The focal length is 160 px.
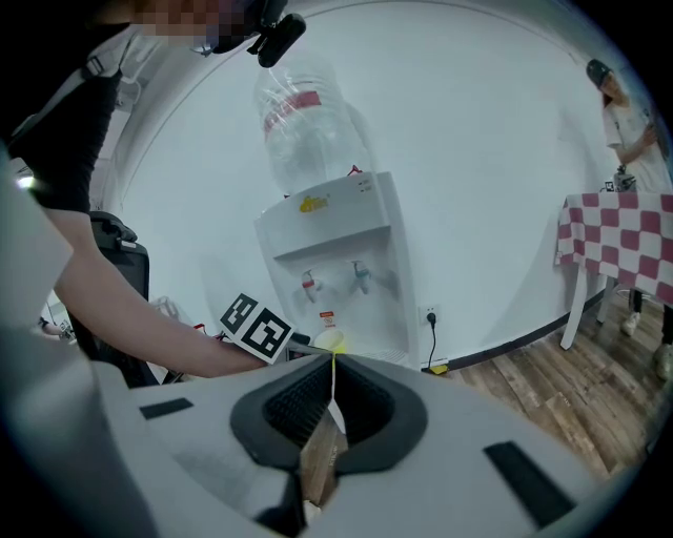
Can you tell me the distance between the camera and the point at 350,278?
0.332 m

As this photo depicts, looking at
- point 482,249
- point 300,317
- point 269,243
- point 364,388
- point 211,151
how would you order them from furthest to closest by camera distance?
point 211,151 → point 482,249 → point 300,317 → point 269,243 → point 364,388

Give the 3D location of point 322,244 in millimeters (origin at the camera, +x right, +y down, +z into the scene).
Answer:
(-28, -51, 300)

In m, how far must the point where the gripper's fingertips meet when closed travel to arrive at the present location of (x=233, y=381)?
0.064

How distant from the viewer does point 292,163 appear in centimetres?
33.9

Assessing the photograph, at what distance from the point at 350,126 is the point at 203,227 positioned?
846 mm

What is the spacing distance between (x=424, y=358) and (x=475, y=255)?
49.1 centimetres

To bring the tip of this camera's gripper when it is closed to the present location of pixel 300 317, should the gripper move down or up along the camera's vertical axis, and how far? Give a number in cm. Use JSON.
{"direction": "down", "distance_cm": 6.1}

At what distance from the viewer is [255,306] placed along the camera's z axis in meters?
0.188

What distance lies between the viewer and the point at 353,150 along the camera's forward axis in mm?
323

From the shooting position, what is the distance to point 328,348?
0.374 m

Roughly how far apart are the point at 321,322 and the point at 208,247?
768 mm

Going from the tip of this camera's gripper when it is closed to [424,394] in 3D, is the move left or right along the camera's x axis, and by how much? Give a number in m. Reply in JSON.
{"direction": "right", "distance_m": 0.044}

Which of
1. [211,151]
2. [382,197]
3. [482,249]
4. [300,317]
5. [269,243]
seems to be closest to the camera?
[382,197]

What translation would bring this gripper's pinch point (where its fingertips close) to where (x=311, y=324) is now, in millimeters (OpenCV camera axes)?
(-56, 80, 278)

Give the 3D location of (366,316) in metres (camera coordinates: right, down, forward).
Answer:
(0.067, 0.104, 0.351)

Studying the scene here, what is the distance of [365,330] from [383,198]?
0.289 m

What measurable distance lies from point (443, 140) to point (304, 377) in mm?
713

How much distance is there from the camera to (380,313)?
13.43 inches

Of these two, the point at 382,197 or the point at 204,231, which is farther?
the point at 204,231

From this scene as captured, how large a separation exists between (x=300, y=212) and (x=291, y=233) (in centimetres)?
4.5

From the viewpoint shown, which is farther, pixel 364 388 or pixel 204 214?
pixel 204 214

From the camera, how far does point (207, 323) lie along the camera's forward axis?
0.881 m

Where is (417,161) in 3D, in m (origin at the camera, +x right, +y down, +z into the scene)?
(0.272, -0.370, 0.437)

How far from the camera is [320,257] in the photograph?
319mm

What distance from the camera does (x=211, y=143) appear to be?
558 millimetres

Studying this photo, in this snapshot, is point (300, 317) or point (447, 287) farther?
point (447, 287)
